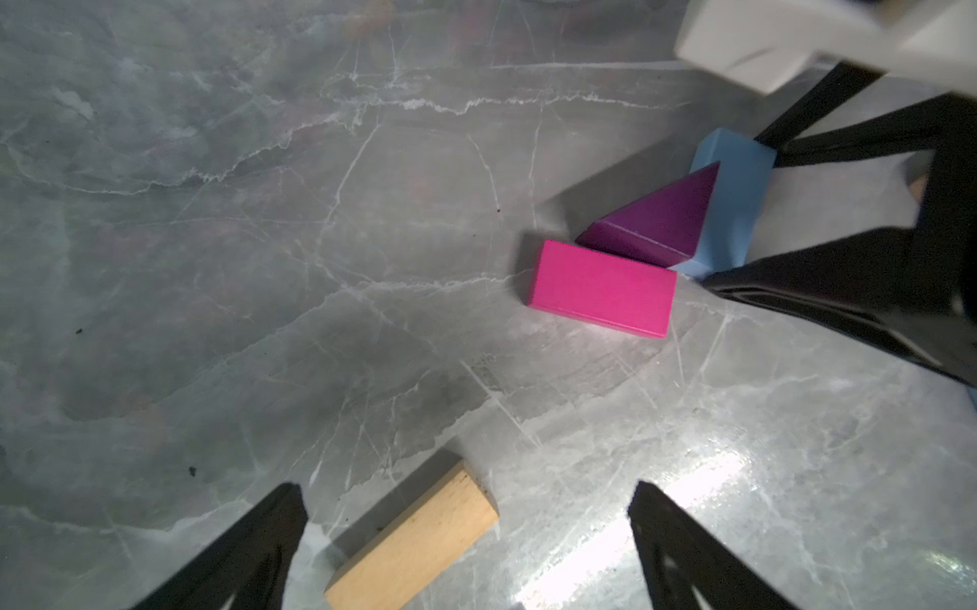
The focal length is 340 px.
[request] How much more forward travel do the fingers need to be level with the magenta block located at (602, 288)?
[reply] 76 millimeters.
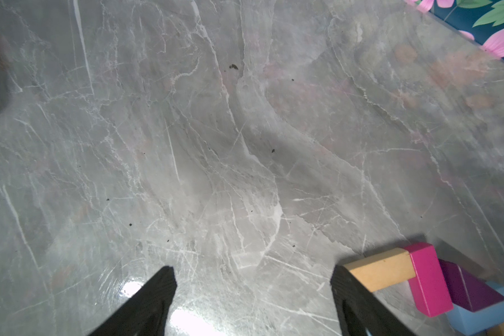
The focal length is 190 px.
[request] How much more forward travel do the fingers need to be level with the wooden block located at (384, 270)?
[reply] 64 millimeters.
